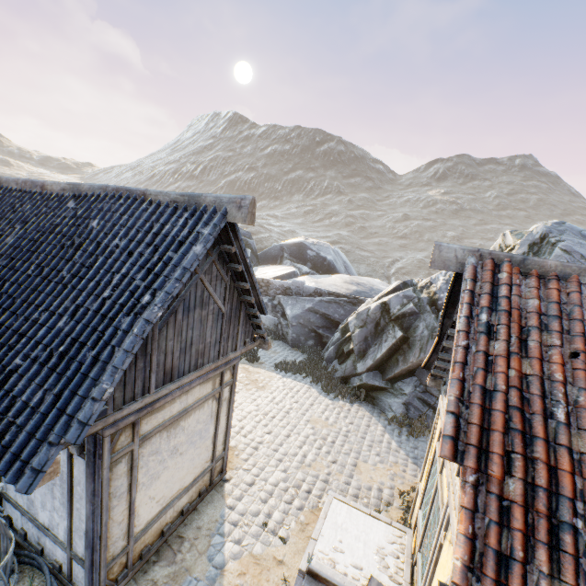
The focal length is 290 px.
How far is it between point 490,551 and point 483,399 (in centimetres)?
119

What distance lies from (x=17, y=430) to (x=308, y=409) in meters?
8.16

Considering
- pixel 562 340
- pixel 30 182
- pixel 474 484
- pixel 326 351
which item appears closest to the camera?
pixel 474 484

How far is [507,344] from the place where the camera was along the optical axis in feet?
10.3

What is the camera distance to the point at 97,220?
490cm

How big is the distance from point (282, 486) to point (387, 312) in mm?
7700

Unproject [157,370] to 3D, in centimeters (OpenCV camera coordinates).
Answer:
(-203, 116, 440)

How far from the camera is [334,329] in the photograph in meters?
15.8

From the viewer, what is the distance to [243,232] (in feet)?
85.3

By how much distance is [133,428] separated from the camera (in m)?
4.15

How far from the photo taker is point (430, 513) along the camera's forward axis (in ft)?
14.9

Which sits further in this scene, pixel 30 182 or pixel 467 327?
pixel 30 182

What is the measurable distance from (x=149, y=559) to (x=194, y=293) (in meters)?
4.60

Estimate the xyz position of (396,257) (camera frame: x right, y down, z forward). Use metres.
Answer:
(17.50, -6.04, 49.74)

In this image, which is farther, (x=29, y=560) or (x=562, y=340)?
(x=29, y=560)

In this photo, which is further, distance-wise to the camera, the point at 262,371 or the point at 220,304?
the point at 262,371

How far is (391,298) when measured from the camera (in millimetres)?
12150

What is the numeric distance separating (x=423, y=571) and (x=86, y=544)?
4.77 meters

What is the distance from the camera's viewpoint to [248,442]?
26.6 feet

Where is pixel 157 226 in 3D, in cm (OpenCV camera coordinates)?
(-207, -101, 449)

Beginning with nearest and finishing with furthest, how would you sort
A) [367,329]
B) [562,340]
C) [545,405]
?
[545,405]
[562,340]
[367,329]

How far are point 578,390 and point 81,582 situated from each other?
22.8 ft

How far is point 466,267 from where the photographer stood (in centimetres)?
379
